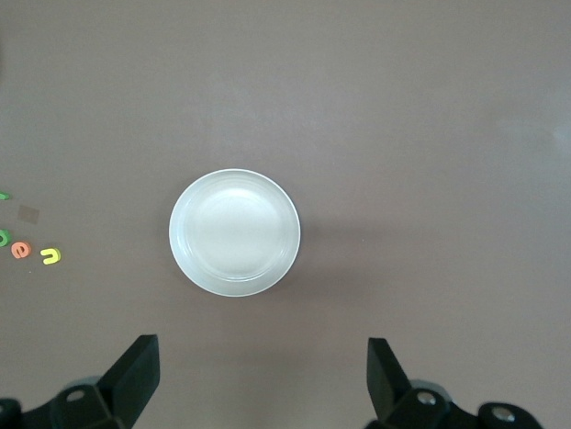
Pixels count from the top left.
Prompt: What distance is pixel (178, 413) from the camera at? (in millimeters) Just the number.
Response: 605

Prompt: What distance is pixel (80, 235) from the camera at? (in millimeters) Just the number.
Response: 560

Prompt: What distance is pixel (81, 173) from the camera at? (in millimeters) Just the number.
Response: 546

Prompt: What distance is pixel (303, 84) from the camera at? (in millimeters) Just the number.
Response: 536

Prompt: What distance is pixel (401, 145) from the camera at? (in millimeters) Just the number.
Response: 553

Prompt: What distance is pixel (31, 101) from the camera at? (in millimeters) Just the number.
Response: 530

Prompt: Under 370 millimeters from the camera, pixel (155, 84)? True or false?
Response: false

